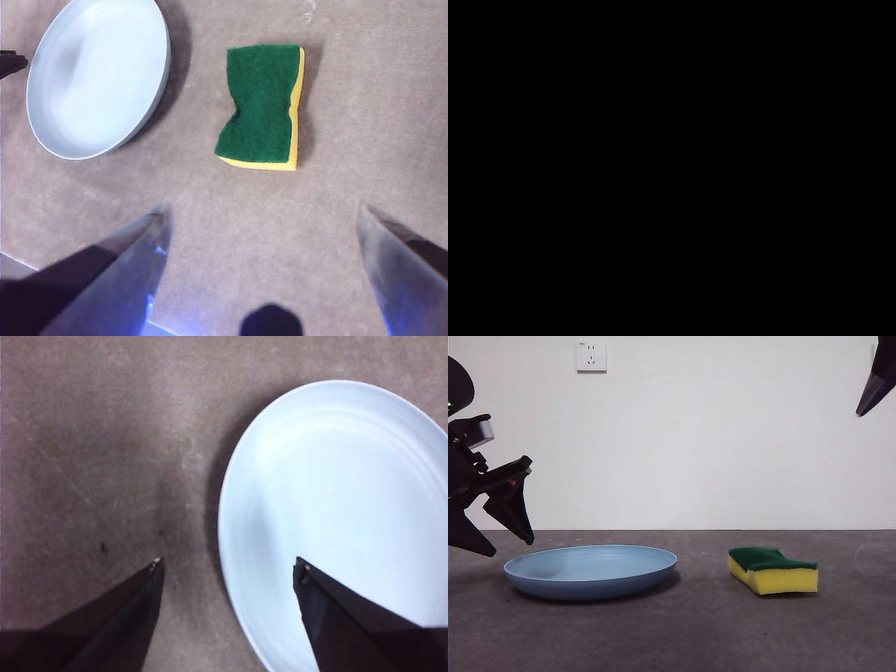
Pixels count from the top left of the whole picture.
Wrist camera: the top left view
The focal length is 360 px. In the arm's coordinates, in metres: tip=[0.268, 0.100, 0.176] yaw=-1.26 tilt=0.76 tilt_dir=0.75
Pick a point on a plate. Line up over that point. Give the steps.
Plate: at (97, 69)
Going straight down, the gripper lands at: (344, 235)
Gap right in the picture ≈ -0.272 m
Gap up in the picture ≈ 0.189 m
Picture right, in the arm's axes = (cos(yaw), sin(yaw)) = (cos(-1.26), sin(-1.26)) = (0.306, -0.952)
Picture up, in the arm's axes = (-sin(yaw), cos(yaw)) = (0.952, 0.306)
Move = gap right · picture right + gap up · picture up = -0.272 · (0.306, -0.952) + 0.189 · (0.952, 0.306) = (0.097, 0.317) m
Target = tip + move = (0.268, 0.100) + (0.097, 0.317) = (0.365, 0.417) m
Length of the move = √(0.097² + 0.317²) = 0.332 m
Lined up already (within 0.02 m)? 0.332 ≥ 0.02, so no
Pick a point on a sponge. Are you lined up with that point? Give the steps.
Sponge: at (261, 106)
Going straight down, the gripper lands at: (344, 235)
Gap right in the picture ≈ -0.055 m
Gap up in the picture ≈ 0.101 m
Picture right, in the arm's axes = (cos(yaw), sin(yaw)) = (cos(-1.26), sin(-1.26)) = (0.306, -0.952)
Picture up, in the arm's axes = (-sin(yaw), cos(yaw)) = (0.952, 0.306)
Move = gap right · picture right + gap up · picture up = -0.055 · (0.306, -0.952) + 0.101 · (0.952, 0.306) = (0.079, 0.083) m
Target = tip + move = (0.268, 0.100) + (0.079, 0.083) = (0.347, 0.183) m
Length of the move = √(0.079² + 0.083²) = 0.115 m
Lined up (within 0.02 m)? 0.115 ≥ 0.02, so no
